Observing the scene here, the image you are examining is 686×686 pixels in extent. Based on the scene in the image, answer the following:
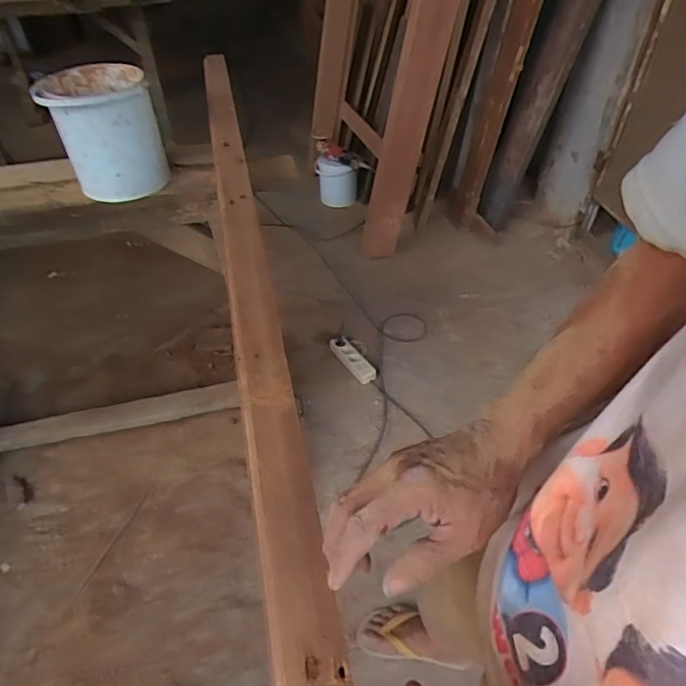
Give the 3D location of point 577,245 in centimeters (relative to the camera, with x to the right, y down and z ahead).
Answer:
(91.8, -38.1, 199.4)

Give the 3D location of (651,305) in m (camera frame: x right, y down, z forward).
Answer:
(0.216, -0.027, 0.356)

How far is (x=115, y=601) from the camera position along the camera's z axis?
1201 millimetres

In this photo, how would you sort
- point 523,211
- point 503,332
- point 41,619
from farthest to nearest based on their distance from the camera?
point 523,211, point 503,332, point 41,619

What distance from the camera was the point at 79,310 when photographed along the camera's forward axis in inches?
84.01

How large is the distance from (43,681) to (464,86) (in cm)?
214.8

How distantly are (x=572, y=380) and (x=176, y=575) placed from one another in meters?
1.175

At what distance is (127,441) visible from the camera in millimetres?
1497

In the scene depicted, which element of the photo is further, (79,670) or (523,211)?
(523,211)

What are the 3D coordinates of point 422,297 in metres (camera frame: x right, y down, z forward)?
(0.303, -0.172, 1.928)

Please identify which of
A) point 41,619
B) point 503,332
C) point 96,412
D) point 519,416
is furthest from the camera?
point 503,332

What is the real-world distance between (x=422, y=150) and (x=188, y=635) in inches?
66.75

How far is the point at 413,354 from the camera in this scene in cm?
174.1

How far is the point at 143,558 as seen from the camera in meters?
1.274

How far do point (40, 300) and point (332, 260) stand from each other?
1173 mm

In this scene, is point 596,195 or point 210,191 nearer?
point 210,191

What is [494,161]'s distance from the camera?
2.007 metres

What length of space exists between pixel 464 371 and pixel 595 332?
132.7cm

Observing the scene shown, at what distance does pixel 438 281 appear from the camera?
6.529ft

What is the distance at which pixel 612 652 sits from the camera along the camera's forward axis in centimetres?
24.4

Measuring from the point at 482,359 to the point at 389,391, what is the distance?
1.109 ft

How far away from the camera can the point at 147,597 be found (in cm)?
120.4

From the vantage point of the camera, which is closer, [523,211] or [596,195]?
[596,195]
